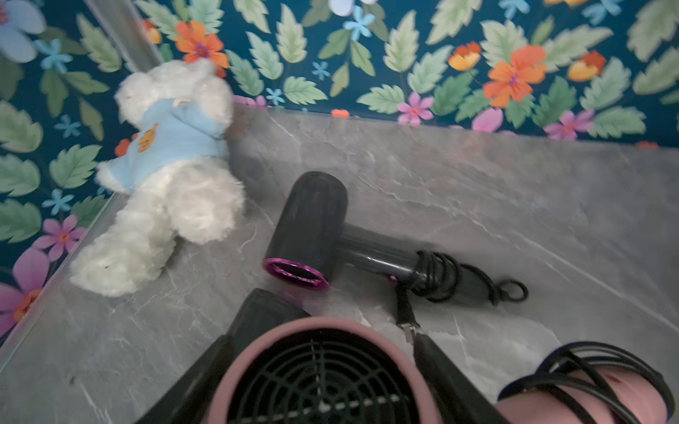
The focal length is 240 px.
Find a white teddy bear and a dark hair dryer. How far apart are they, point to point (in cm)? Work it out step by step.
White teddy bear: at (187, 196), depth ≈ 19.8 cm
Dark hair dryer: at (314, 240), depth ≈ 23.6 cm
Difference in the image plane ≈ 11.1 cm
Depth difference = 23.6 - 19.8 = 3.8 cm
Straight-line distance = √(difference in the image plane² + depth difference²) = √(11.1² + 3.8²) = 11.7 cm
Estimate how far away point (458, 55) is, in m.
0.33
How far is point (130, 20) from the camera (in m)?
0.37
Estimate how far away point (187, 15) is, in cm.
36.1
